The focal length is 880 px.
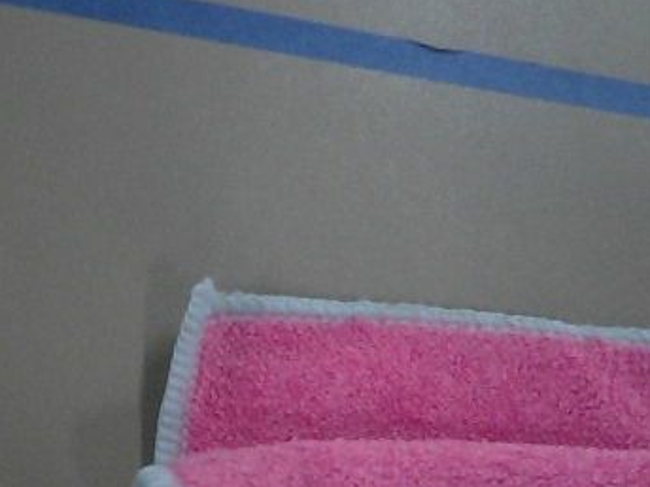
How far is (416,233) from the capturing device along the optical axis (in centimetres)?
21.5

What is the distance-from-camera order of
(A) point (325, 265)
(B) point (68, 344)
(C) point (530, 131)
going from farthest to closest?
(C) point (530, 131) > (A) point (325, 265) > (B) point (68, 344)

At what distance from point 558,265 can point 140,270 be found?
104mm

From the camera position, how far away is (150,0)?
8.32 inches

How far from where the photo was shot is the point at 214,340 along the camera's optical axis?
0.19m

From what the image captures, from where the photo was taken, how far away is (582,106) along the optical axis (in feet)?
0.78

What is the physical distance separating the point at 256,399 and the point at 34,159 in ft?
0.24

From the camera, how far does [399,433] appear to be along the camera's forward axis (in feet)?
0.65

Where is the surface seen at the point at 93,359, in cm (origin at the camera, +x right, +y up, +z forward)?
(-5.0, -2.5, 18.6)

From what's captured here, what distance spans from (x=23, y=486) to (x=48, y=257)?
4.9cm

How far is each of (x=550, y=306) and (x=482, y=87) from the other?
0.06m

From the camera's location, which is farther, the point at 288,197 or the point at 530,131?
the point at 530,131

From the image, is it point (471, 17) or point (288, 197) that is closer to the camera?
point (288, 197)

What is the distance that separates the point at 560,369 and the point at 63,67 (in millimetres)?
136

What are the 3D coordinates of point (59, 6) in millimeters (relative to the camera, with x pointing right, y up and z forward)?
(-61, 55, 205)

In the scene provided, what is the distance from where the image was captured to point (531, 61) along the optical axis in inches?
9.33

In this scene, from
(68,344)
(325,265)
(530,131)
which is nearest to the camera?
(68,344)

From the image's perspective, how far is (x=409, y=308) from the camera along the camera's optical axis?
0.20 m

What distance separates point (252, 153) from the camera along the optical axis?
208mm

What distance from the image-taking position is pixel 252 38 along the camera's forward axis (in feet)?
0.71

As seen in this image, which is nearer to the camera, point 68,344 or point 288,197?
point 68,344

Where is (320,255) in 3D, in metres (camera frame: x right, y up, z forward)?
(-0.001, -0.003, 0.207)

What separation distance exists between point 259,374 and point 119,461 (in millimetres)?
35
